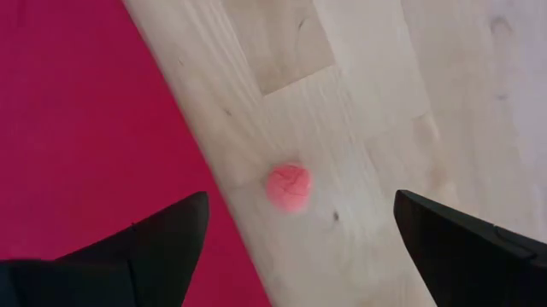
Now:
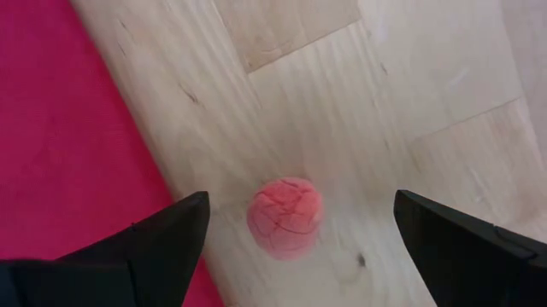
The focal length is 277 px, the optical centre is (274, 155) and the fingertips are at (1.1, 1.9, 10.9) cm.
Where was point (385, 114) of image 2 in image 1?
[350, 124]
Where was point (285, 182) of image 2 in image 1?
[289, 165]
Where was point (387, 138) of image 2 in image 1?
[352, 138]
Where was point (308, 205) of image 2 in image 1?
[304, 178]
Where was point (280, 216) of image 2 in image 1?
[287, 185]
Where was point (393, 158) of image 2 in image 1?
[355, 150]
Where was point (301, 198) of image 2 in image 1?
[299, 174]
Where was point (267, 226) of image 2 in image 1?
[278, 191]
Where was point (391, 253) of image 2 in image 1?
[355, 211]
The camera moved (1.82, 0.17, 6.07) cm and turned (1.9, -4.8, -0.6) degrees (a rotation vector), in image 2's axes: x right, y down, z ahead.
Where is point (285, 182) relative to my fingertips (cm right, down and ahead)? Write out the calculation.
In image 1: (289, 165)
Lens distortion: small
Without the rotation = (289, 165) rotated by (-1.9, 4.8, 0.6) degrees = (312, 175)
Shift in x = 312 - 285 = 27 px
Pixels from centre = 312 - 274 = 38 px
Depth = (focal length * move right - pixels from centre * move ahead) / shift = (277 * 1.82 - 38 * 6.07) / 27 = (504.14 - 230.66) / 27 = 273.48 / 27 = 10.1 cm
Right of the camera = (x - centre x) * depth / focal length = (285 - 274) * 10.1 / 277 = 0.4 cm
Down from the camera = (y - centre y) * depth / focal length = (182 - 155) * 10.1 / 277 = 1.0 cm
Offset = (right, down, depth) - fingertips = (0.4, 1.0, 10.1) - (1.1, 1.9, 10.9) = (-0.7, -0.9, -0.8) cm
Between the fingers? maybe
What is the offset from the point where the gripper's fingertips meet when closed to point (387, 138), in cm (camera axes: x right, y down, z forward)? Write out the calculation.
In image 1: (352, 138)
Lens distortion: small, but there's too little parallax to triangulate reliably
Depth: about 11.0 cm
Right of the camera = (x - centre x) * depth / focal length = (387 - 274) * 11.0 / 277 = 4.5 cm
Down from the camera = (y - centre y) * depth / focal length = (138 - 155) * 11.0 / 277 = -0.7 cm
Offset = (right, down, depth) - fingertips = (4.5, -0.7, 11.0) - (1.1, 1.9, 10.9) = (3.4, -2.6, 0.1) cm
Between the fingers? no
